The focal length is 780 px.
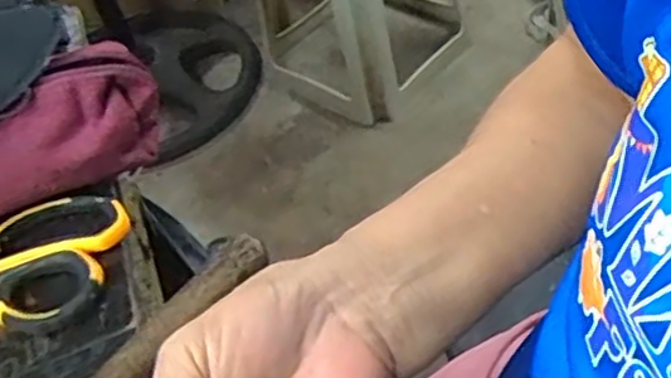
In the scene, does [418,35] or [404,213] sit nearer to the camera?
[404,213]

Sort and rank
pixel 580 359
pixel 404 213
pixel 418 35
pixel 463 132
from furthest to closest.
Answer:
pixel 418 35 → pixel 463 132 → pixel 404 213 → pixel 580 359

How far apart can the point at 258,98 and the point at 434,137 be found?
0.404 m

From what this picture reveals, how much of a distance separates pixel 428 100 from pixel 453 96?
5.3cm

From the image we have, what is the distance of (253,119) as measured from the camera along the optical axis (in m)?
1.619

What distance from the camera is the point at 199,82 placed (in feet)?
5.513

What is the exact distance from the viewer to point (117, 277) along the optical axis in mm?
443

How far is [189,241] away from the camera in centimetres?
75.3

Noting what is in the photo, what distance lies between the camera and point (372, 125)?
59.75 inches

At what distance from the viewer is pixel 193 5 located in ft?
6.500

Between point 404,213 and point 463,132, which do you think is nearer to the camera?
point 404,213

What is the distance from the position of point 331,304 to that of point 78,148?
23.3 cm

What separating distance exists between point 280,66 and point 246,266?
1.261 metres

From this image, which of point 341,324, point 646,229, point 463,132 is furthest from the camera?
point 463,132

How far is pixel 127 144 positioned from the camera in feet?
1.599

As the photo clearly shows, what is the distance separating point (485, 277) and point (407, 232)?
0.123 feet

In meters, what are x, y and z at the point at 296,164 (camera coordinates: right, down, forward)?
(-0.068, -0.048, 1.496)

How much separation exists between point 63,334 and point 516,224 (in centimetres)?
23.5

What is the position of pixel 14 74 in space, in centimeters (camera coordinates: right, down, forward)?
(-17.1, -6.3, 45.4)

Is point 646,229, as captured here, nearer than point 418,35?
Yes

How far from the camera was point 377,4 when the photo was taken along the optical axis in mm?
1400

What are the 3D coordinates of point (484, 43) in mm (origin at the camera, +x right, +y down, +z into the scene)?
(308, -301, 1580)

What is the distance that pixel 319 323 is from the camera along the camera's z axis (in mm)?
289
